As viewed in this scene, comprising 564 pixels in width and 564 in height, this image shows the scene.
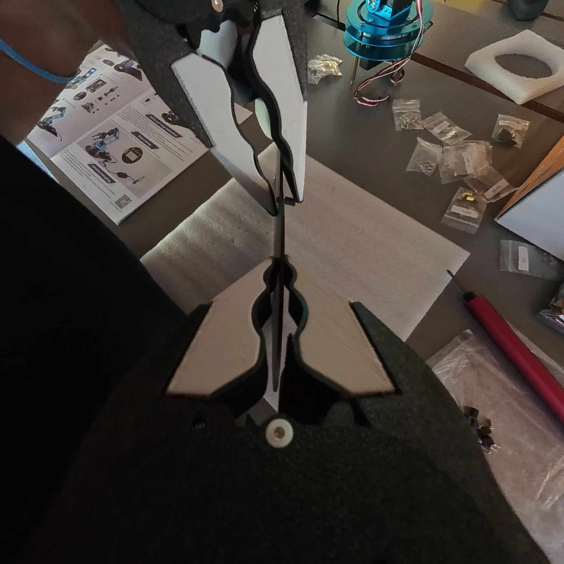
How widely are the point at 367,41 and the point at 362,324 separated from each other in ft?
1.480

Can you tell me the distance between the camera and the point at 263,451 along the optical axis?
4.9 centimetres

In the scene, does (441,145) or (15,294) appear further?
(441,145)

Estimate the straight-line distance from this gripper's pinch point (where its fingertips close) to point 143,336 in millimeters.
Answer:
110

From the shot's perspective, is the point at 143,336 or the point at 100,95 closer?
the point at 143,336

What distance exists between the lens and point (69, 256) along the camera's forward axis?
0.456 feet

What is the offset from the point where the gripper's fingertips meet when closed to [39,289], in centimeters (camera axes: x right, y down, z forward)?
(-11.7, 1.9, -3.7)

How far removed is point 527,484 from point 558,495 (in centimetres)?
2.3

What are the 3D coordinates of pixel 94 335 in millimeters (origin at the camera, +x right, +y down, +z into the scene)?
(-102, 29, 129)

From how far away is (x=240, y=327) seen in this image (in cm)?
8.4

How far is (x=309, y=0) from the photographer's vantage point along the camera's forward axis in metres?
0.506

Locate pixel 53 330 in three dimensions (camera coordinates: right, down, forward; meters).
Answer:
(-0.107, 0.023, 0.111)

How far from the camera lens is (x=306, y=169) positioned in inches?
13.81

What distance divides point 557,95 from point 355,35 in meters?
0.318

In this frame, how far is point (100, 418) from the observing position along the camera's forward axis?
58mm

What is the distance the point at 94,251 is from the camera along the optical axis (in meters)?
0.160

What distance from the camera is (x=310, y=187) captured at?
334 mm

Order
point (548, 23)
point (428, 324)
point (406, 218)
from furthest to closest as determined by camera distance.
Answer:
point (548, 23), point (406, 218), point (428, 324)

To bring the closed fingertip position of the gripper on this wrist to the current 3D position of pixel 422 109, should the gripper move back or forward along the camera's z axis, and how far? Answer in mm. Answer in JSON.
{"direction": "forward", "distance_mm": 219}

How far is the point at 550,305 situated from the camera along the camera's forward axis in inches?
9.75

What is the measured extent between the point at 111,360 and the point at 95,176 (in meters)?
0.384

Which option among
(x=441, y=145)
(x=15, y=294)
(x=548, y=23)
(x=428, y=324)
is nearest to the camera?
(x=15, y=294)

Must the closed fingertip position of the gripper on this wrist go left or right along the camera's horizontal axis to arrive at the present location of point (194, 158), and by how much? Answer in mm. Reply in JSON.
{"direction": "left", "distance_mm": 138}

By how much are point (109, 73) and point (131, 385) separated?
0.648 meters

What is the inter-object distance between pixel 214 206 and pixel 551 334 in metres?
0.420

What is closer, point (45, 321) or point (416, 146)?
point (45, 321)

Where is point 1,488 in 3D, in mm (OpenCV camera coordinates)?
(-97, 71, 82)
